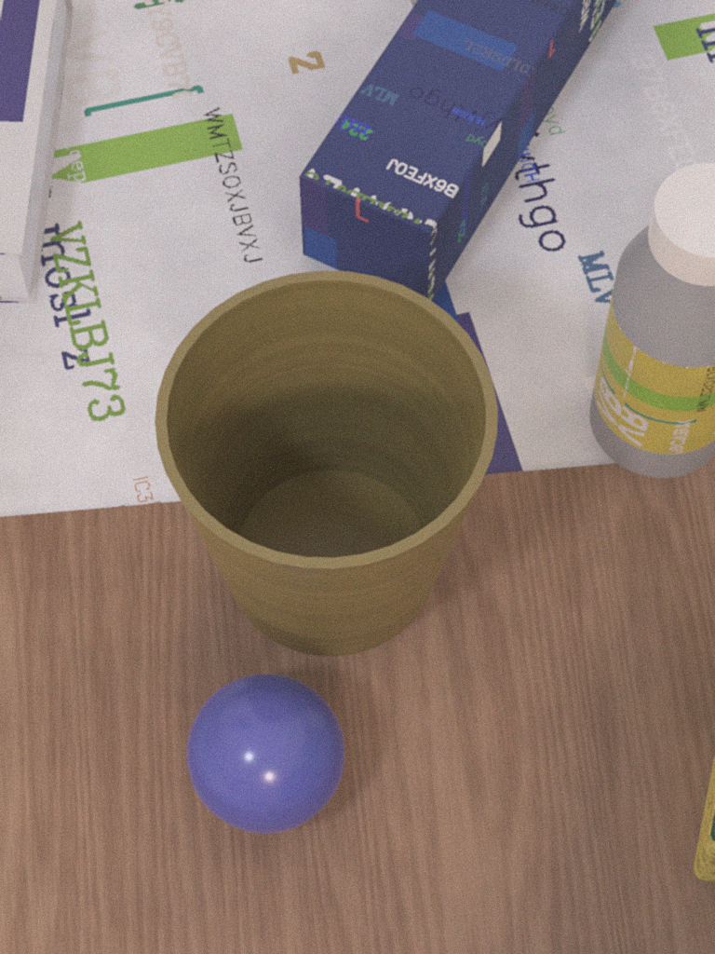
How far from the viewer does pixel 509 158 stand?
649 millimetres

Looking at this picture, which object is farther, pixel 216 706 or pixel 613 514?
pixel 613 514

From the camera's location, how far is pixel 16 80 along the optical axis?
2.115 feet

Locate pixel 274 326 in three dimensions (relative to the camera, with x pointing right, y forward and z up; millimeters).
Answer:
(-23, 547, 41)

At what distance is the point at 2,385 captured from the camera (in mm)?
624

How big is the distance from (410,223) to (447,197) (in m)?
0.015

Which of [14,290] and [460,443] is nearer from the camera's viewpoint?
[460,443]

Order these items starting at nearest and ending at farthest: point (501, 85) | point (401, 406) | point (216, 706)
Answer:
point (216, 706)
point (401, 406)
point (501, 85)

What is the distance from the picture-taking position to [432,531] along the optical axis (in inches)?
19.71

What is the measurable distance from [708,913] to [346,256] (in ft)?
0.756

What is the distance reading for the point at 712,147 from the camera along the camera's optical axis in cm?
66.6

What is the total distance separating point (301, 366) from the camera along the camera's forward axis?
1.849 feet

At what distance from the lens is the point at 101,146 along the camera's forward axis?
2.188 ft

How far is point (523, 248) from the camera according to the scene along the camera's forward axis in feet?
2.123

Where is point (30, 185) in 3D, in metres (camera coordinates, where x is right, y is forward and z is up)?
(-0.102, 0.625, 0.091)

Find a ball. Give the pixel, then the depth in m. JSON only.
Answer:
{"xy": [265, 754], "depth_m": 0.521}

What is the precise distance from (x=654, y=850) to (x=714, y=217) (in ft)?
0.569

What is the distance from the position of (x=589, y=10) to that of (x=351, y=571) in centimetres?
25.4
